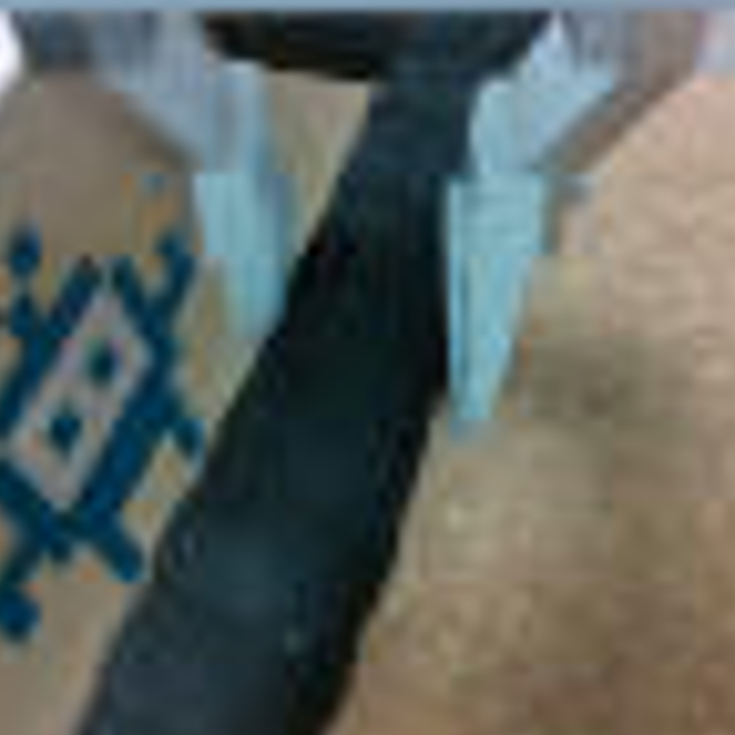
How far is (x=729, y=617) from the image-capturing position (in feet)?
0.946

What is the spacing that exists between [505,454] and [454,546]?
0.034 m

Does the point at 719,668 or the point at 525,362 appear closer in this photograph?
the point at 719,668

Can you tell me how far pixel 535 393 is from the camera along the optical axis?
0.342 metres

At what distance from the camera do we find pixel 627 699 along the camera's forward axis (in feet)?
0.931

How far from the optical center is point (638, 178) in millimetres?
386

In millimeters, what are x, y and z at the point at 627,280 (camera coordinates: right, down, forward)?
(88, -29, 360)

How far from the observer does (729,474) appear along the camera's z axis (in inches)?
12.23

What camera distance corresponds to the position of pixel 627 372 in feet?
1.112

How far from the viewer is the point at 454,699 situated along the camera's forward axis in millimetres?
294

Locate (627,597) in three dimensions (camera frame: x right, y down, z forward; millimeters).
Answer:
(72, 64, 298)

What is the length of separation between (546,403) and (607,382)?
0.020 metres

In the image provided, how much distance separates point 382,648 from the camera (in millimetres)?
306

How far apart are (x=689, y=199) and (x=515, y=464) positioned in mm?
121

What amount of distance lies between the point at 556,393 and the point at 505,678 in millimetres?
93

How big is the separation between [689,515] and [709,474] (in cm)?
1.5

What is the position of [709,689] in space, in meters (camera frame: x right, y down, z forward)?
(0.089, 0.084, 0.280)

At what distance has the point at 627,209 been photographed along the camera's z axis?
379 mm

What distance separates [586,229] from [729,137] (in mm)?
64
